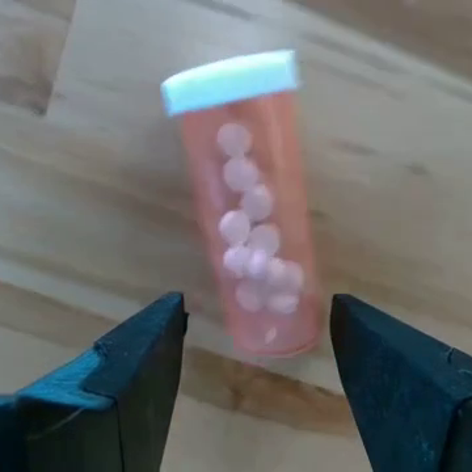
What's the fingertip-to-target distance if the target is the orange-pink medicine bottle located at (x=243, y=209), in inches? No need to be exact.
Around 1 in, I'd say.

